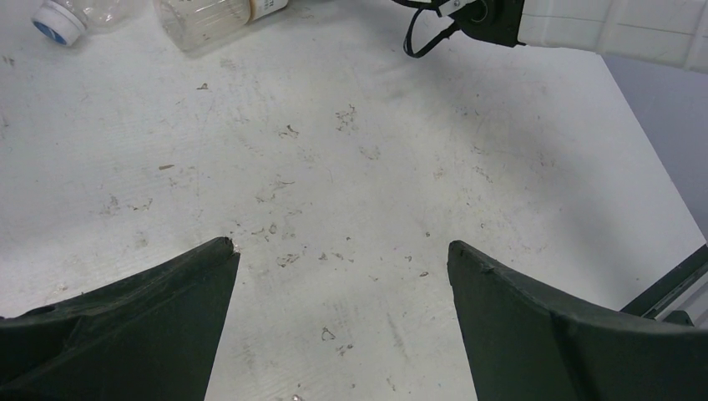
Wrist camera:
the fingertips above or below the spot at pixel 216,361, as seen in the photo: above
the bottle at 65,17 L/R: left
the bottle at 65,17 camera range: 0.302 meters
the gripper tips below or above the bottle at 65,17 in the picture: below
